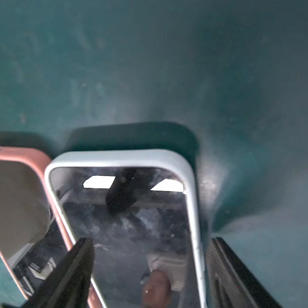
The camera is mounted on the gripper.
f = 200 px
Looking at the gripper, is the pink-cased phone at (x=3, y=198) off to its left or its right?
Left
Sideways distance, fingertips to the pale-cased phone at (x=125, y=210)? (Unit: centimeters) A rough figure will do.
Left by 1 centimeter
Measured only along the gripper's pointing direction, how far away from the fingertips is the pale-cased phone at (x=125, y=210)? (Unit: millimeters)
10 millimeters
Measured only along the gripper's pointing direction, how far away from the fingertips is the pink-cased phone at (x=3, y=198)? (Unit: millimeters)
33 millimeters
